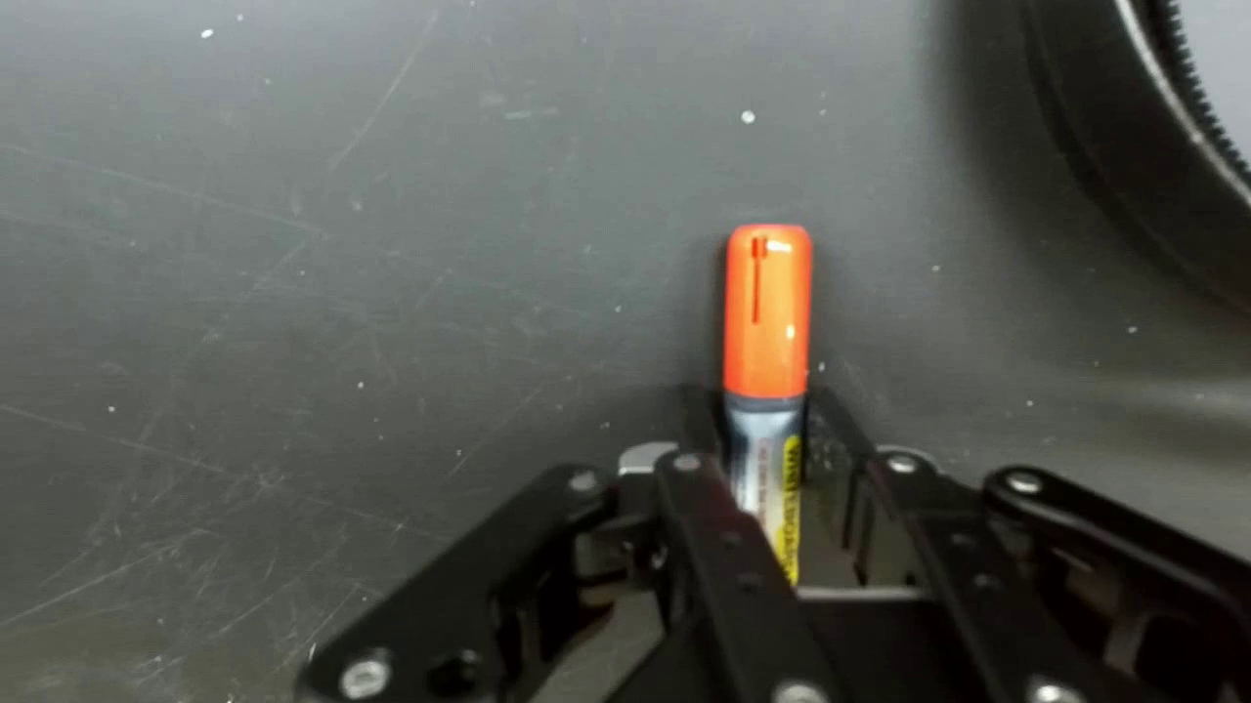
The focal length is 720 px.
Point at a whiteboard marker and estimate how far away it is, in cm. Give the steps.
Pixel: (765, 357)
Edges: (725, 402), (804, 405)
Size in the image = √((804 - 725)² + (405 - 402)²) = 79 px
Actual size ≈ 1.7 cm
Distance from the camera = focal length · actual size / size in the image = 720 · 1.7 / 79 = 15.5 cm
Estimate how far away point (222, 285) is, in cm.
17.3
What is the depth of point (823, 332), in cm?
17.0
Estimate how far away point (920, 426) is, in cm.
17.5
